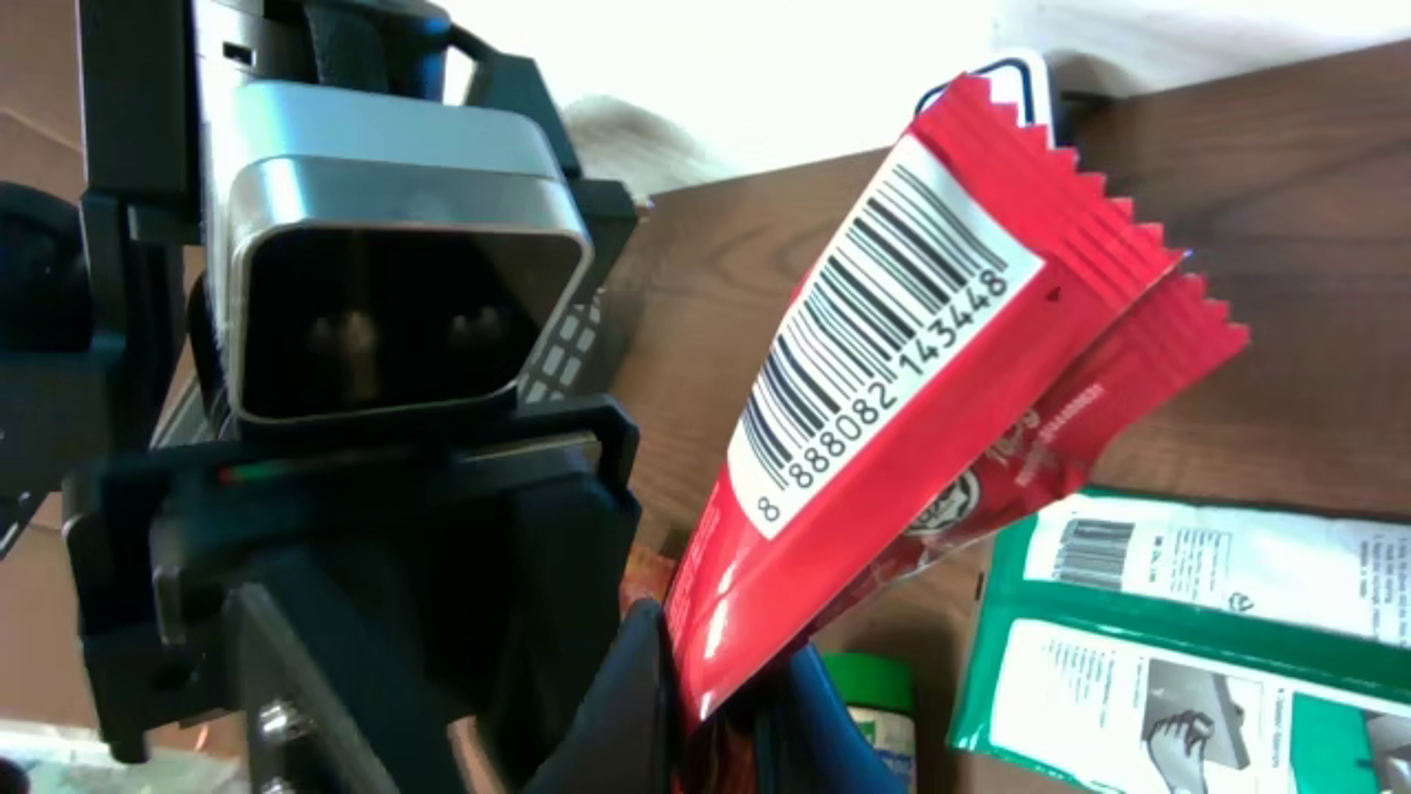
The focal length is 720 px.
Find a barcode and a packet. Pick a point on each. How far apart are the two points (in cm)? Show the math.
Barcode: at (1090, 563), depth ≈ 33.8 cm
Packet: at (986, 263), depth ≈ 6.2 cm
Offset in the image plane ≈ 18.6 cm
Depth offset = 33.8 − 6.2 = 27.6 cm
Total distance = √(offset in the image plane² + depth offset²) = √(18.6² + 27.6²) = 33.3 cm
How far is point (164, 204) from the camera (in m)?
0.16
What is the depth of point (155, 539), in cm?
10.8
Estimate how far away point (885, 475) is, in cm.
6.6
